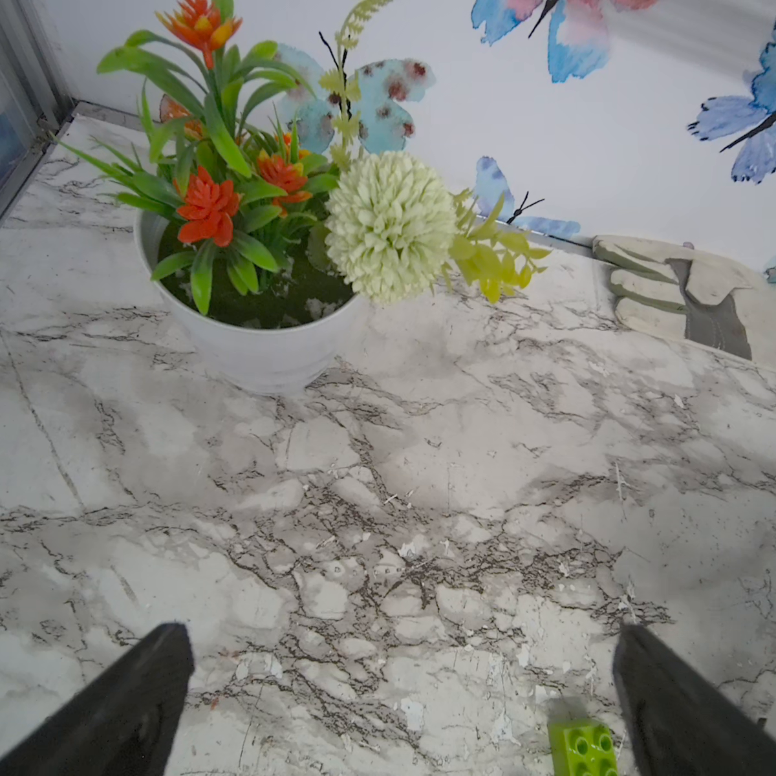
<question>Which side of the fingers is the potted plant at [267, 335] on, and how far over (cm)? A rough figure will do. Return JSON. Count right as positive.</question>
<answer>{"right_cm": -6}</answer>
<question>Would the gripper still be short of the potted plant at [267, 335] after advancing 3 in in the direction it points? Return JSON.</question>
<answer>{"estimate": true}</answer>
